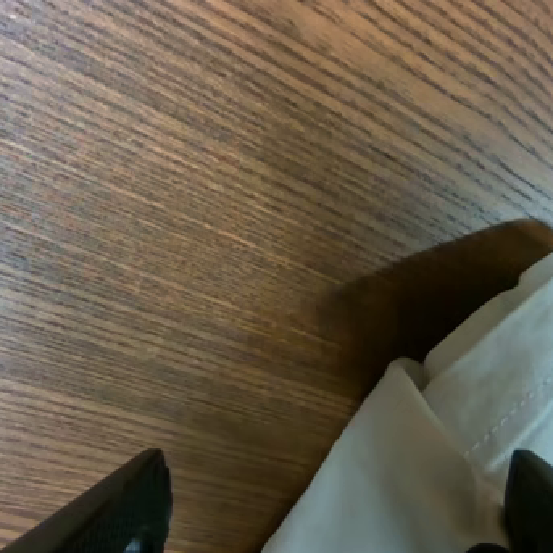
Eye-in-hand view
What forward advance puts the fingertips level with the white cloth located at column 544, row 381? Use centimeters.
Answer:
2.6 cm
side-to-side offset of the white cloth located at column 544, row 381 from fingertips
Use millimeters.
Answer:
46 mm right
